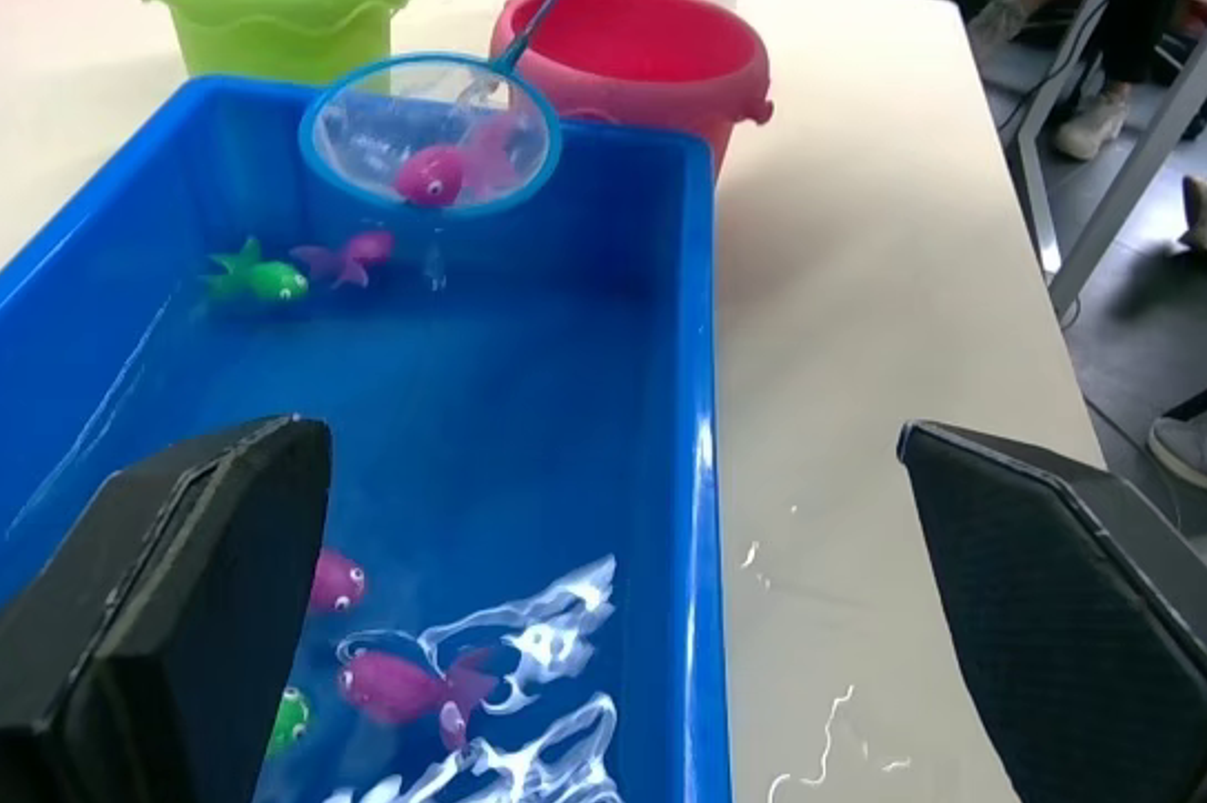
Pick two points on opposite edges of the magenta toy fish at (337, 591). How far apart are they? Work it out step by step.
Actual size ~ 1.5 cm
Edge pixels: (333, 611), (345, 557)
Size in pixels = sqrt((345 - 333)**2 + (611 - 557)**2) = 55 px
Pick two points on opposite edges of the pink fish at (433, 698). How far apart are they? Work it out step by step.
Actual size ~ 3.3 cm
Edge pixels: (349, 700), (485, 698)
Size in pixels = sqrt((485 - 349)**2 + (700 - 698)**2) = 136 px
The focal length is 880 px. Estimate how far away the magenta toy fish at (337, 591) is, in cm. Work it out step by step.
Depth = focal length * actual size / size in pixels = 880 * 1.5 / 55 = 24.0 cm
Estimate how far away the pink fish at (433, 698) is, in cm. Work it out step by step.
Depth = focal length * actual size / size in pixels = 880 * 3.3 / 136 = 21.4 cm
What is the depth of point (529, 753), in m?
0.208
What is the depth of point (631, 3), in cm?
38.4
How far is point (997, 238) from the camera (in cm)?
43.6
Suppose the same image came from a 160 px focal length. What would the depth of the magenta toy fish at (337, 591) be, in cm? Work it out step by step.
Depth = focal length * actual size / size in pixels = 160 * 1.5 / 55 = 4.4 cm
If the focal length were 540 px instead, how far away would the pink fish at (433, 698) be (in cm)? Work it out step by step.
Depth = focal length * actual size / size in pixels = 540 * 3.3 / 136 = 13.1 cm
